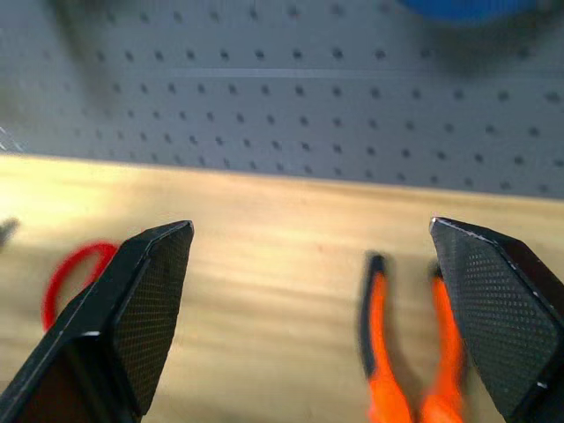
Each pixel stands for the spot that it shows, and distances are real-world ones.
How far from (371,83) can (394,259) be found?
0.12 metres

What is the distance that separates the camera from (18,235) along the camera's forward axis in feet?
0.98

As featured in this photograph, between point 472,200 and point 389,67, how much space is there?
0.11 m

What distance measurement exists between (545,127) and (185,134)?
274mm

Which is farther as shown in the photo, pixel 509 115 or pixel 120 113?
pixel 120 113

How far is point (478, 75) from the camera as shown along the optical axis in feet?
0.69

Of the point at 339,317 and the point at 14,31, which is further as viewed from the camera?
the point at 14,31

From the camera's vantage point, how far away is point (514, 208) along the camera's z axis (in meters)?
0.24

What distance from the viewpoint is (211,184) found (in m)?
0.29

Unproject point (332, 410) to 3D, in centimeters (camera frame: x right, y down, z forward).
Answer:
(3.0, 10.4, 18.0)

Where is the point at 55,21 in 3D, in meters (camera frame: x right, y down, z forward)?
(-0.159, -0.137, 0.250)

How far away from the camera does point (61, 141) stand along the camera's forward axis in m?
0.36

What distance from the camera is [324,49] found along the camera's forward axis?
22.2cm

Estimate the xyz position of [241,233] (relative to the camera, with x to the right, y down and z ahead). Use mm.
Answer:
(-26, 17, 262)

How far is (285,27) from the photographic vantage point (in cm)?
21.7

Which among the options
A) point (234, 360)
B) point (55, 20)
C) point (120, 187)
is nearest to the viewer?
point (234, 360)

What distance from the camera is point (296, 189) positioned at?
0.894 ft

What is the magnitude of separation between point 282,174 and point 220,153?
0.06 meters

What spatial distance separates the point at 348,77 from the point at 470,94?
0.08 meters

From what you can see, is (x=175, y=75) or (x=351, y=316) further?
(x=175, y=75)

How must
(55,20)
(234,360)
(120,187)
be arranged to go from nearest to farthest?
(234,360)
(55,20)
(120,187)

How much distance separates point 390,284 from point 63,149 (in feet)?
1.16

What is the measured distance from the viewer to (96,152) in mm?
360
